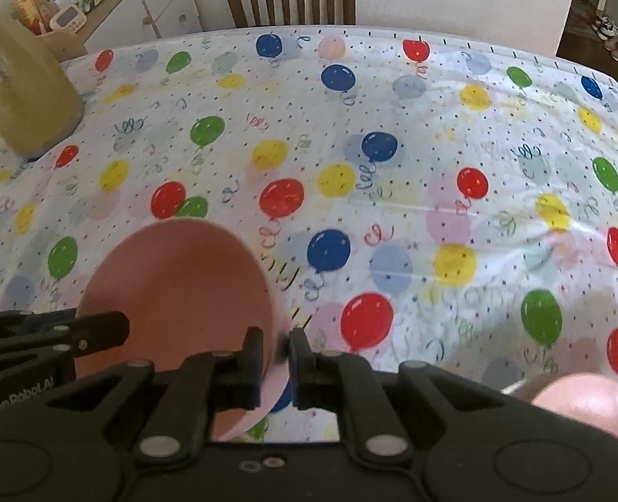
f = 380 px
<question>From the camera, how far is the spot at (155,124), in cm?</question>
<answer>Around 45 centimeters.</answer>
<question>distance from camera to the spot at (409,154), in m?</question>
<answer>Around 0.40 meters.</answer>
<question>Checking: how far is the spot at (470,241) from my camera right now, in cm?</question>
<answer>Around 34 centimeters.</answer>
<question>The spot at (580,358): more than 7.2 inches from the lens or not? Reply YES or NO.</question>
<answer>YES.</answer>
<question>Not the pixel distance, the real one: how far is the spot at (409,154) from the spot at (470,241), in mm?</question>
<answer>Around 117 millimeters.</answer>
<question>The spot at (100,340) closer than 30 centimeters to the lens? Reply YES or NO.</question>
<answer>YES.</answer>
